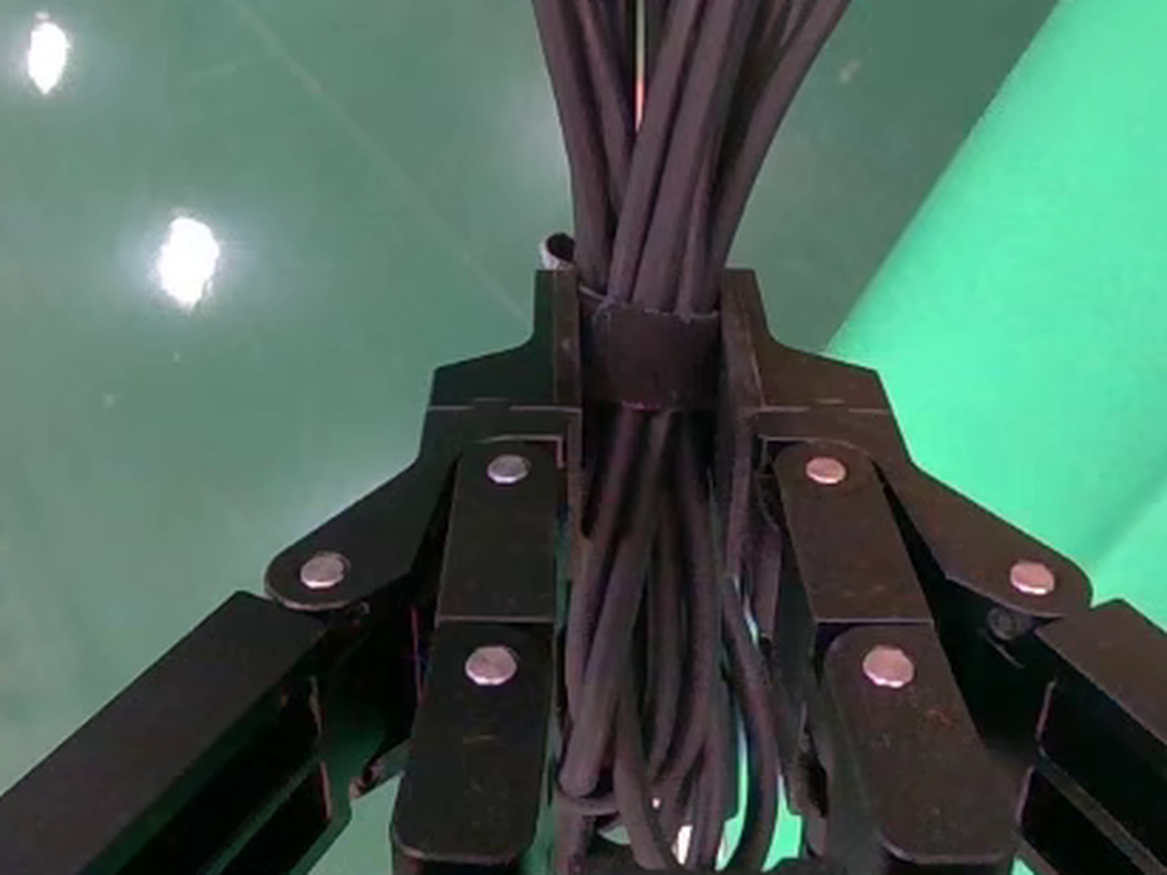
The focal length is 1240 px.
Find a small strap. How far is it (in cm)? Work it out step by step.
Pixel: (648, 348)
Edges: (584, 348), (717, 353)
Apparent size = sqrt((717 - 584)**2 + (353 - 348)**2) = 133 px
Real size ~ 1.6 cm
Distance = focal length * real size / apparent size = 1240 * 1.6 / 133 = 14.9 cm
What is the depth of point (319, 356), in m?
0.63
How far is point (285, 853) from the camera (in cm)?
9.8
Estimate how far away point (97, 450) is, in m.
0.79
